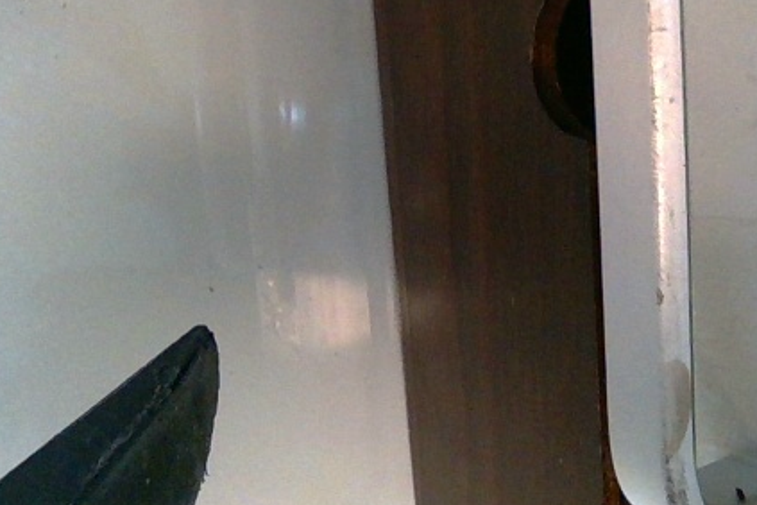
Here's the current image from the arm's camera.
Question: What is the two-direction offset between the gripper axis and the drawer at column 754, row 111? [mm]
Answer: right 43 mm, up 22 mm

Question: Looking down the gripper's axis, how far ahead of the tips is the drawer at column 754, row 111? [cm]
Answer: about 3.3 cm

